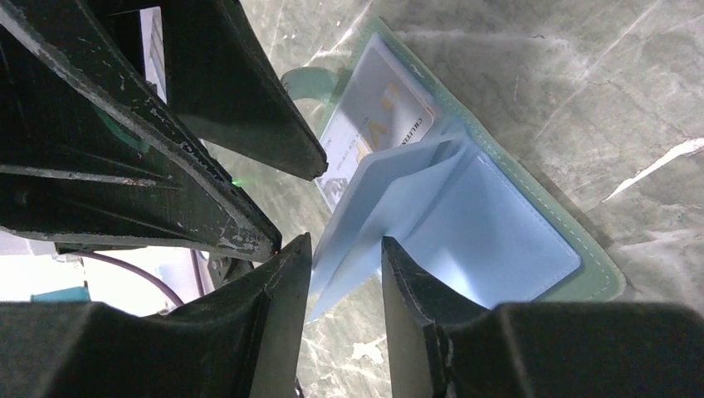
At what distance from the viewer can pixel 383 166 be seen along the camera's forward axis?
0.363ft

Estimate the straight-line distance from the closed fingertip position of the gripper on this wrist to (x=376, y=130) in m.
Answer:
0.061

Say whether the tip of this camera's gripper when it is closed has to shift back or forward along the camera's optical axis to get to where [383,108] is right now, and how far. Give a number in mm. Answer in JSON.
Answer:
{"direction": "forward", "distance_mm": 24}

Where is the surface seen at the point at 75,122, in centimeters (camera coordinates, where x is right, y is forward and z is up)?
(-7.9, 9.9, 2.1)

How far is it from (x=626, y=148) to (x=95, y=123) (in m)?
0.155

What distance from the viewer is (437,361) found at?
0.166ft

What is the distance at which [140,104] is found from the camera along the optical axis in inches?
3.63

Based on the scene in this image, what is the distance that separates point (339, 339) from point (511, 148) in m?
0.181

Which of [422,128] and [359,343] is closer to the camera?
[422,128]

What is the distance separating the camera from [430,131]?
152mm

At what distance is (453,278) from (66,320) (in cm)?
14.4

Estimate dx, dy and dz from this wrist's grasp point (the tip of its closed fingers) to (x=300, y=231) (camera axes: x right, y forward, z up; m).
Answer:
(-0.038, 0.125, -0.007)

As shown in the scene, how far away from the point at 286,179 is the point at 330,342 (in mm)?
126

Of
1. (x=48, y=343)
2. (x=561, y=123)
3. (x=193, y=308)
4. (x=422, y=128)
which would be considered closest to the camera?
(x=48, y=343)

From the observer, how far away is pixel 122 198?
0.113m

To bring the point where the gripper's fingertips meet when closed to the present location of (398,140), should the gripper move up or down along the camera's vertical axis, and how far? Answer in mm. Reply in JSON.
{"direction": "up", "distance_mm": 45}

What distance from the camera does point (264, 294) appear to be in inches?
3.29

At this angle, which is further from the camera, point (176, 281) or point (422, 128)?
point (176, 281)

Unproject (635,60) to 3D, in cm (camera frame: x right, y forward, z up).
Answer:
(8.1, 10.4, 4.0)

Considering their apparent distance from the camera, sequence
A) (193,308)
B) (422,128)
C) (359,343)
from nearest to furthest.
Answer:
1. (193,308)
2. (422,128)
3. (359,343)

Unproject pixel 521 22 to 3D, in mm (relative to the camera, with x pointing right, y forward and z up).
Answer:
(58, 127, 62)

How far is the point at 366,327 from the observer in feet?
0.736

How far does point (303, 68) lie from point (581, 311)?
23.2cm

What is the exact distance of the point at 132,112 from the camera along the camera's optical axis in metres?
0.090

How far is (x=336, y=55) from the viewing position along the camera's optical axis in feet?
0.687

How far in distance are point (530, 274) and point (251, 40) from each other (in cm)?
14.0

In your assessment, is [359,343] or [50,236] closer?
[50,236]
